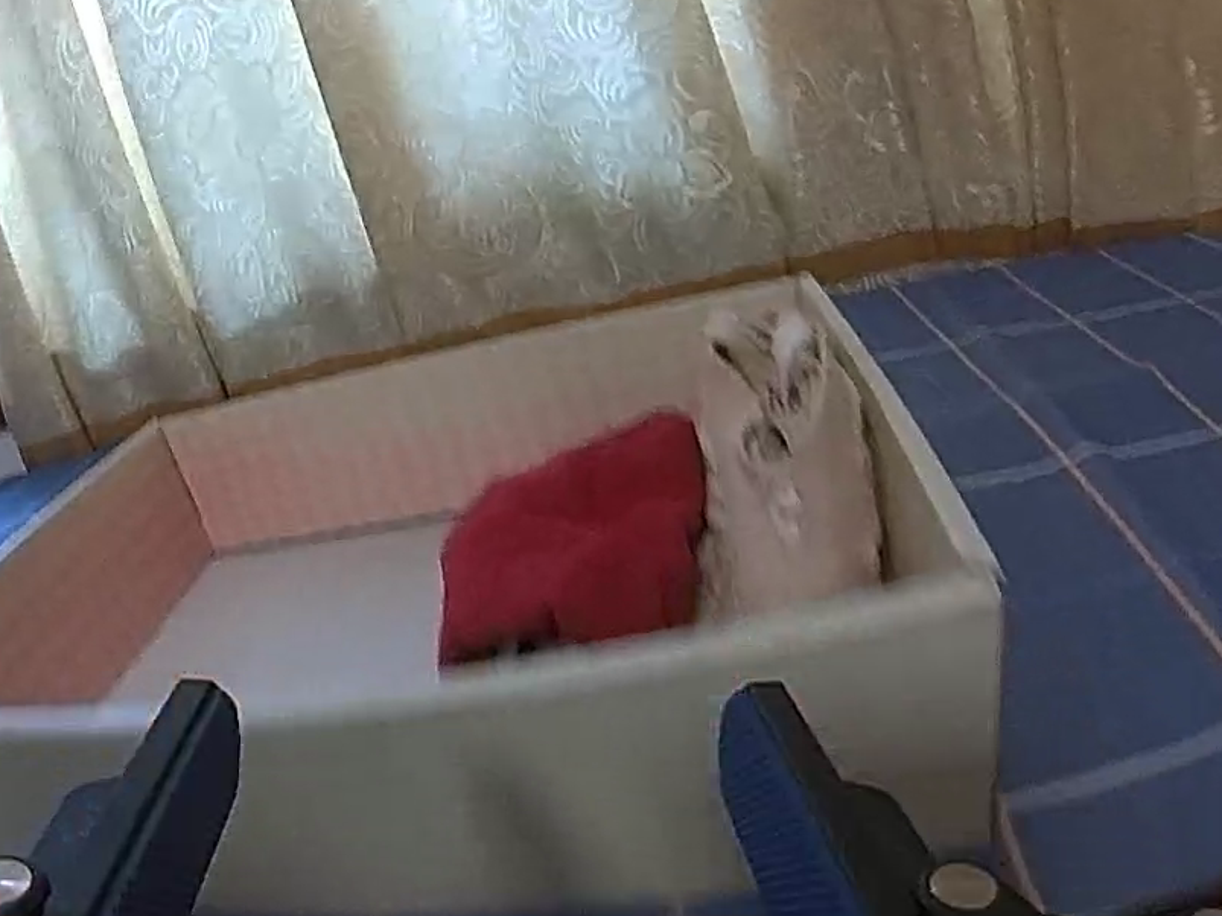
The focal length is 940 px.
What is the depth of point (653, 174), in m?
0.64
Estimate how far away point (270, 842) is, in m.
0.23
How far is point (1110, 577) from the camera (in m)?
0.27
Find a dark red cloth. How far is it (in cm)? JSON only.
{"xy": [579, 548], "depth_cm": 28.7}
